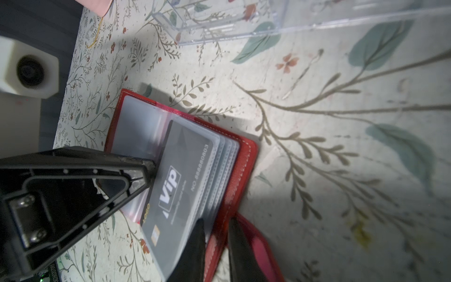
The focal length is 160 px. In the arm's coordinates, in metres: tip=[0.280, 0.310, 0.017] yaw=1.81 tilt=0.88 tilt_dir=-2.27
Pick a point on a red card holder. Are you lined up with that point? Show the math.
Red card holder: at (248, 152)
Spot straight below the gripper: (219, 228)
Gap right in the image ≈ 0.019 m
Gap up in the image ≈ 0.042 m
Image right, in the arm's axes = (cos(yaw), sin(yaw)) = (cos(1.81), sin(1.81)) = (-0.237, 0.972)
Image up, in the arm's axes = (-sin(yaw), cos(yaw)) = (-0.972, -0.237)
Move = gap right · image right + gap up · image up = 0.019 · (-0.237, 0.972) + 0.042 · (-0.972, -0.237) = (-0.045, 0.009) m
New position = tip + move = (0.280, 0.310) + (-0.045, 0.009) = (0.235, 0.319) m
Distance to move = √((-0.045)² + 0.009²) = 0.046 m
Lined up (within 0.02 m)? 0.046 ≥ 0.02, so no
